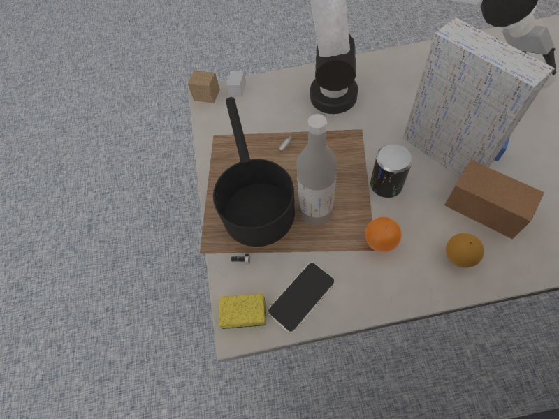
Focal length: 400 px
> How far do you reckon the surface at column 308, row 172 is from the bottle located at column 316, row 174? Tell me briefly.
~16 millimeters
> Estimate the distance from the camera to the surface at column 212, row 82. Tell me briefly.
Approximately 1053 millimeters.
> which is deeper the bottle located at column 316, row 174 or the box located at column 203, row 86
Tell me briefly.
The box is farther.
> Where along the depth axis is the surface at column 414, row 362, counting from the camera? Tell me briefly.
It's 1482 millimeters away.
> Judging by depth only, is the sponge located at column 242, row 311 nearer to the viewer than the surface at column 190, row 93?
Yes
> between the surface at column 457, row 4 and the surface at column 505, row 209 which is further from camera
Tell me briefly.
I think the surface at column 457, row 4.
